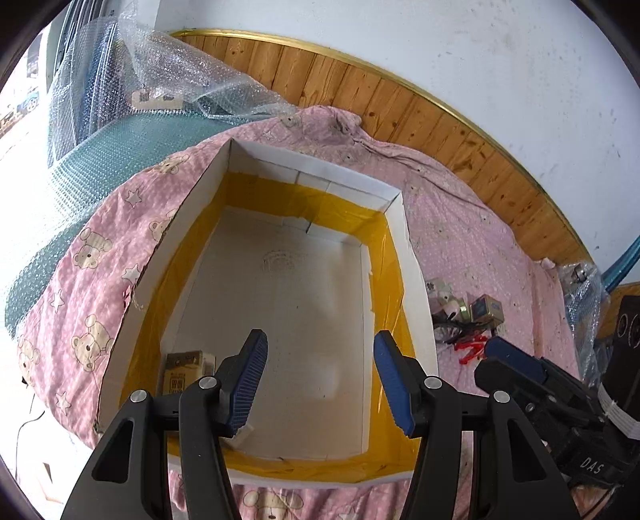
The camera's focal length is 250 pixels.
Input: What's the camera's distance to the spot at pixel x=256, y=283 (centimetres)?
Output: 29 centimetres
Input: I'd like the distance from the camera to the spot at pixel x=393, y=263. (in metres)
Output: 0.27 metres
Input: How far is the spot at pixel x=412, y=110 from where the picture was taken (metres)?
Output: 0.51 metres
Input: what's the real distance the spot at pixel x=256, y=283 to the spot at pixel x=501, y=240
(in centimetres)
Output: 73 centimetres
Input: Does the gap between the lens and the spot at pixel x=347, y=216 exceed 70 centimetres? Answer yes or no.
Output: No
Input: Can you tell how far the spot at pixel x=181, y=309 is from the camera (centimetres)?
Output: 23 centimetres
